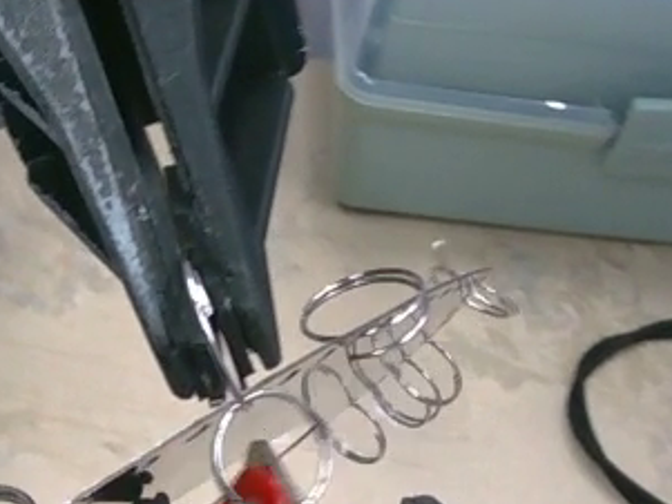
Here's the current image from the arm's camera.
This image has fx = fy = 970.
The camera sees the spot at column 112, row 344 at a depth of 56 cm.
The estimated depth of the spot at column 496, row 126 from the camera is 59 cm.
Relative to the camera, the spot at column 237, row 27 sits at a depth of 18 cm.
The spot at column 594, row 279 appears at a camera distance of 67 cm.
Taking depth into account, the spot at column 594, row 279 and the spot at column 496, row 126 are 15 cm apart.
